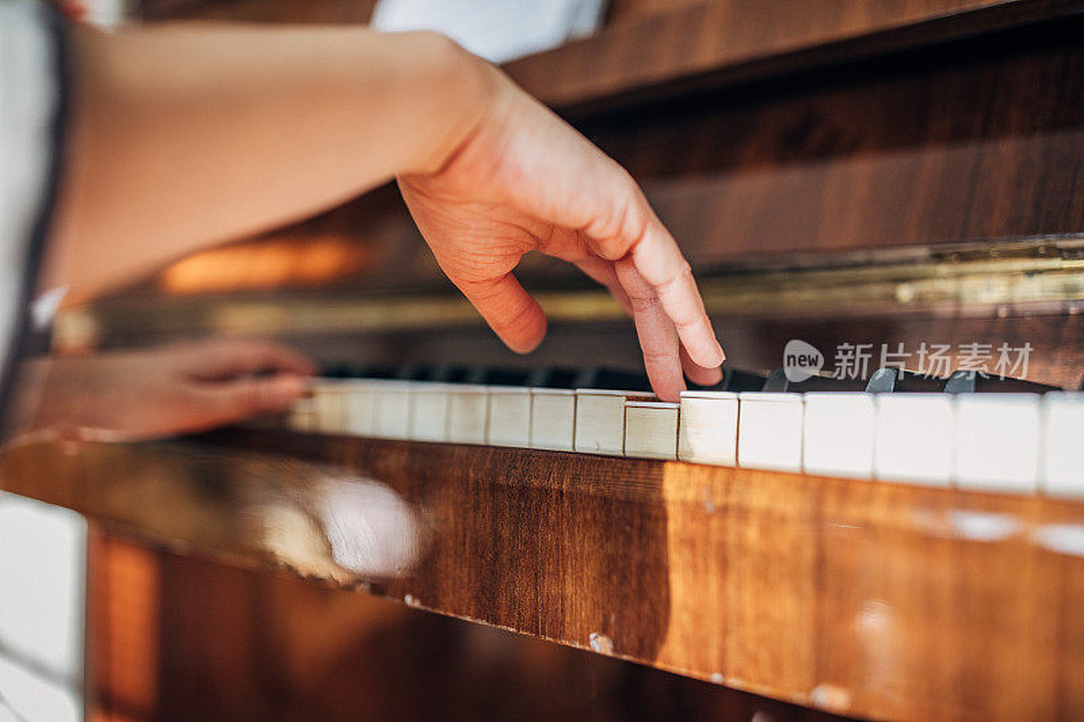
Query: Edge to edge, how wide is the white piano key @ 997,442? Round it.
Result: Roughly 2 centimetres.
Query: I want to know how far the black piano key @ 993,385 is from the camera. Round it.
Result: I'd estimate 24 centimetres.
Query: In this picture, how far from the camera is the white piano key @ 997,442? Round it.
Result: 19 centimetres, roughly.
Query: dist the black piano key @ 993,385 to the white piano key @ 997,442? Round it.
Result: It's about 6 centimetres.
